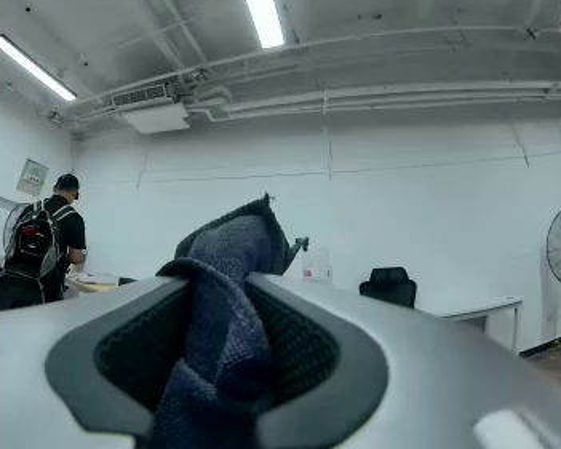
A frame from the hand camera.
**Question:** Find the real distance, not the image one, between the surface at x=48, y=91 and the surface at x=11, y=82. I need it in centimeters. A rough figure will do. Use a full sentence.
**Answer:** The vector from the surface at x=48, y=91 to the surface at x=11, y=82 has a length of 65 centimeters.

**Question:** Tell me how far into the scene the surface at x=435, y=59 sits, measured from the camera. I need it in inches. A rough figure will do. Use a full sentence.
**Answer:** The distance from the camera to the surface at x=435, y=59 is 98 inches.

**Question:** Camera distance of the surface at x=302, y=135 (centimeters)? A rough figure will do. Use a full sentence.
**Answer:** The distance between the lens and the surface at x=302, y=135 is 285 centimeters.

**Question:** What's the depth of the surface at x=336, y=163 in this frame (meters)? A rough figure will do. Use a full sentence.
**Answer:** In this image, the depth of the surface at x=336, y=163 is roughly 2.73 meters.

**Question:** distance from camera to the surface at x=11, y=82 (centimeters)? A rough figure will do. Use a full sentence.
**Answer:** Looking through the camera, the surface at x=11, y=82 is about 170 centimeters away.

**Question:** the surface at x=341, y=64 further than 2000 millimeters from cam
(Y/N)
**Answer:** Y

